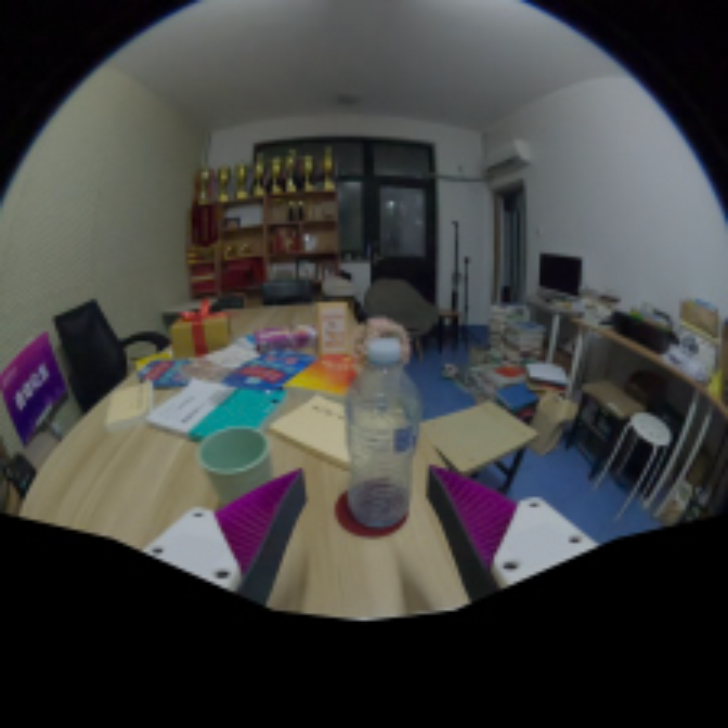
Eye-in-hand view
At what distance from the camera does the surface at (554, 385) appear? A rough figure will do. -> Approximately 162 centimetres.
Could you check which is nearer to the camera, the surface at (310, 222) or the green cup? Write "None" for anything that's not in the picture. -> The green cup is nearer.
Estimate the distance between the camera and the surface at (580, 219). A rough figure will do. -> Somewhere near 165 centimetres.
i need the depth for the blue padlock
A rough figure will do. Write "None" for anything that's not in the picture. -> None
